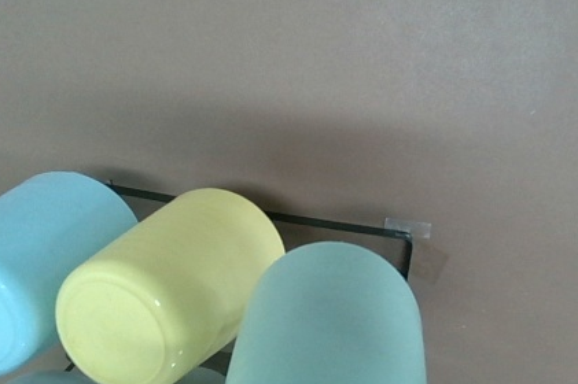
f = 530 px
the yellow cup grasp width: 62mm
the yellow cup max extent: 102mm
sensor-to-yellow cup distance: 193mm
